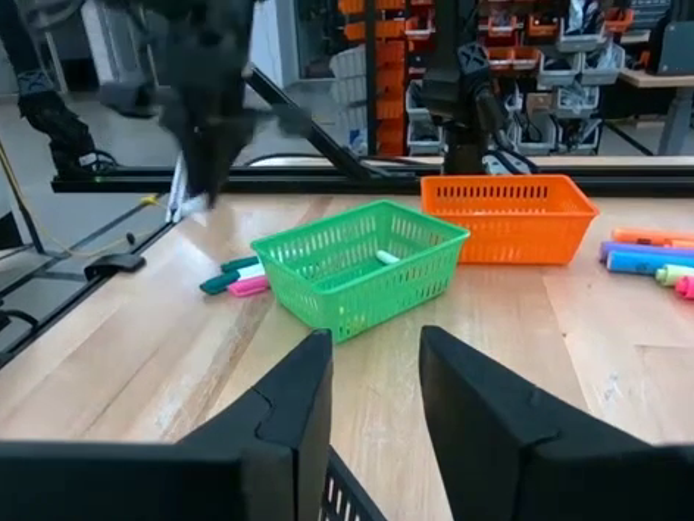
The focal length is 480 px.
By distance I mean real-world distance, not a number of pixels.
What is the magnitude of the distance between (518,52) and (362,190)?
65.56 inches

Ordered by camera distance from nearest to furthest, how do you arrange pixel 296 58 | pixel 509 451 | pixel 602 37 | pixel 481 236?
pixel 509 451 → pixel 481 236 → pixel 602 37 → pixel 296 58

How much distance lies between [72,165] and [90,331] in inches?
17.41

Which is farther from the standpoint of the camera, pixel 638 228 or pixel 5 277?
pixel 5 277

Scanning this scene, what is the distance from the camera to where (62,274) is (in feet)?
7.141

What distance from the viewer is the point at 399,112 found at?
2.379m

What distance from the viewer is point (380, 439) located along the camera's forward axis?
0.922 ft

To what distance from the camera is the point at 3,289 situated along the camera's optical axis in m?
2.054

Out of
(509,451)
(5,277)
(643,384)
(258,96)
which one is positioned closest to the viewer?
(509,451)

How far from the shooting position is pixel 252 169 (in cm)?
71.2

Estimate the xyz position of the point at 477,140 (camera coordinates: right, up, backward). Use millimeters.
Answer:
(162, 150, -605)

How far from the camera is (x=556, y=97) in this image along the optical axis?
6.465 ft

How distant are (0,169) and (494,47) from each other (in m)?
2.331

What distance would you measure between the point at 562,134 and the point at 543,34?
15.97 inches

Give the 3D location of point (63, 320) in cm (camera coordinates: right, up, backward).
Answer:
(-25.4, -5.3, -41.4)

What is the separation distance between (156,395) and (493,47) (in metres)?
2.072

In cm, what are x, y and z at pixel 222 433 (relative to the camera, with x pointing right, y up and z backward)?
(-1.6, -2.2, -5.9)

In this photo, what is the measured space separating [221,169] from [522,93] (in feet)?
6.273

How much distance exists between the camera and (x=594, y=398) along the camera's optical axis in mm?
304

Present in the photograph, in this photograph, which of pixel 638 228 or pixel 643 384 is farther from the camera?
pixel 638 228

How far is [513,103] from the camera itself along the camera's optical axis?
205.2cm

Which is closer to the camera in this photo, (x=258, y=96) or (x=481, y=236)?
(x=481, y=236)

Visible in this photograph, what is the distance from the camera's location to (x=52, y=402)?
0.325 m
